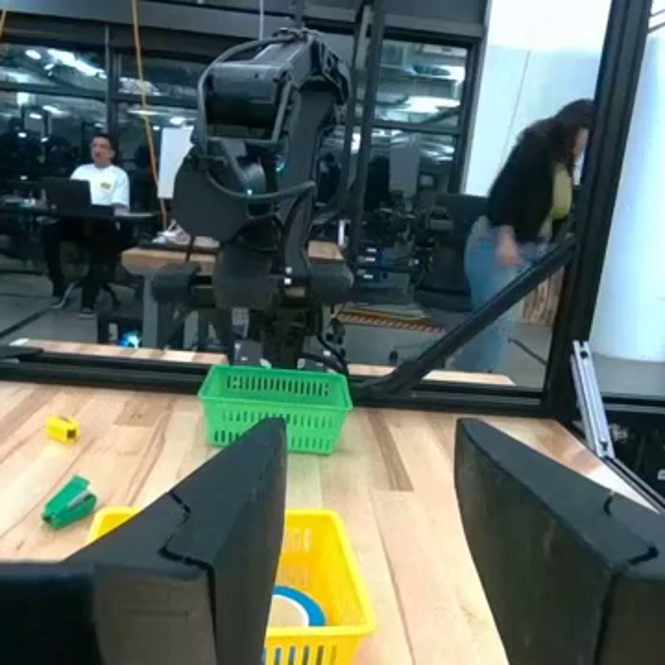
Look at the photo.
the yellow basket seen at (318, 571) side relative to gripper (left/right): left
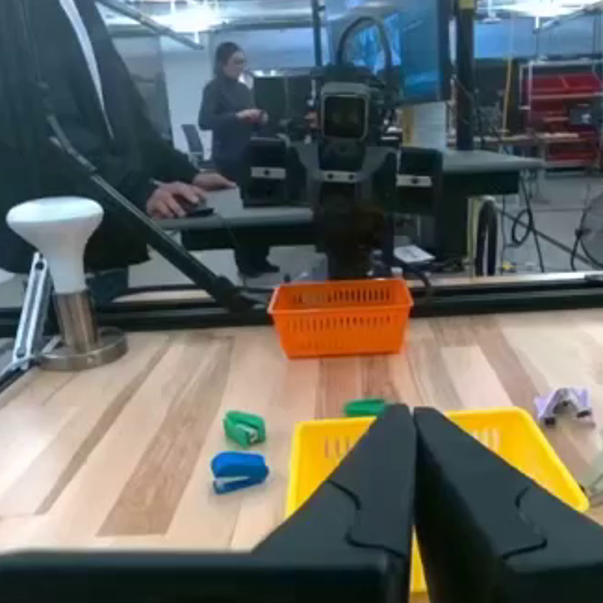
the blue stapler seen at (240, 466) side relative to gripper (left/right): left
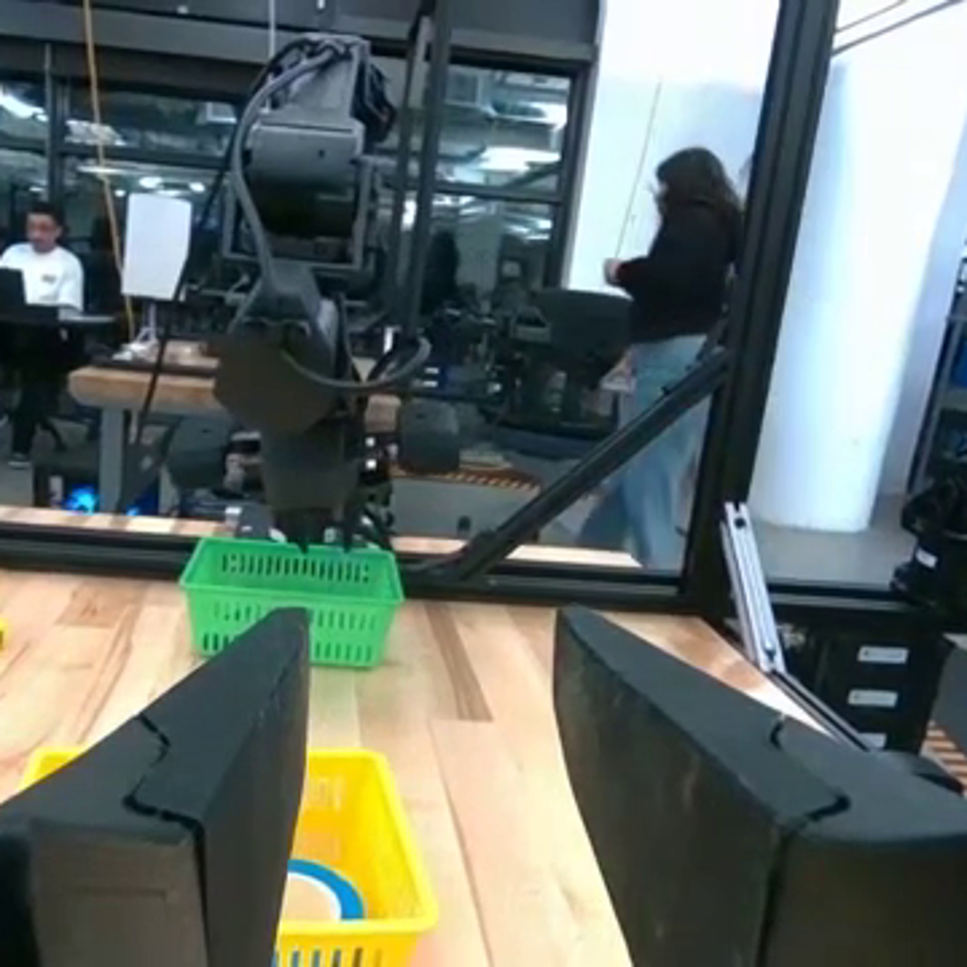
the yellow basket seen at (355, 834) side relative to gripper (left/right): left
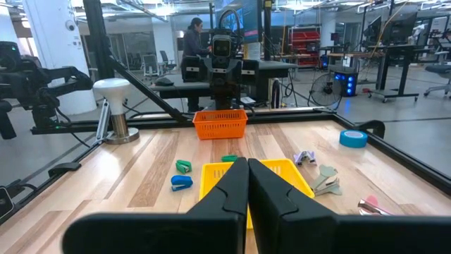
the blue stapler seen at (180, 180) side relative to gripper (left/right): left
